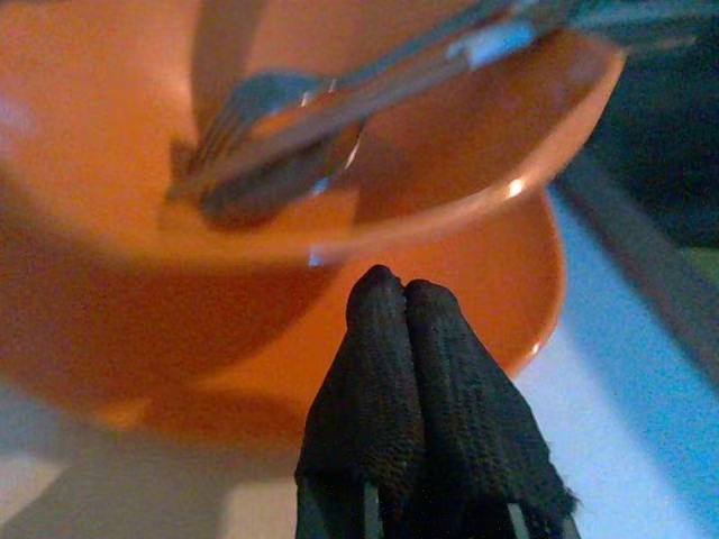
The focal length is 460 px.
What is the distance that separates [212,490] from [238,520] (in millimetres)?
11

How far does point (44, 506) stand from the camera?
0.370 ft

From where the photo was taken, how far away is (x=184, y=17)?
7.26 inches

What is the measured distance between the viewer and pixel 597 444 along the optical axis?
0.13 m

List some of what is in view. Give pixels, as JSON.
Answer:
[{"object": "orange bowl", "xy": [298, 224]}, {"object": "fork", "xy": [242, 107]}, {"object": "orange plate", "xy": [494, 304]}]

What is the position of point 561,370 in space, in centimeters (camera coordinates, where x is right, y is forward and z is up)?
(6.1, 14.0, -3.0)

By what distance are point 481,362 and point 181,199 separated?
0.389 feet

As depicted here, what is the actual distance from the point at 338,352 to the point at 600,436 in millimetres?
95

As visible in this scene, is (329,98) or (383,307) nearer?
(383,307)

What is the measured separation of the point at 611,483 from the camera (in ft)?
0.39

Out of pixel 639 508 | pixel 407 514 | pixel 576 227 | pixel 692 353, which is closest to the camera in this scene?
pixel 407 514

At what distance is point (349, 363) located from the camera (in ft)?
0.22

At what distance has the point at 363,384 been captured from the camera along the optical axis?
0.208 feet

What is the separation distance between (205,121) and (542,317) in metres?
0.15

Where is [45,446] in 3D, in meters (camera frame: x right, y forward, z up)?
(-0.086, 0.121, -0.047)

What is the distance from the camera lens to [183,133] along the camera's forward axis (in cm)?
17.6

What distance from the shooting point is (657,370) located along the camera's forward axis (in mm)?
142

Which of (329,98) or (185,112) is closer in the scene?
(329,98)
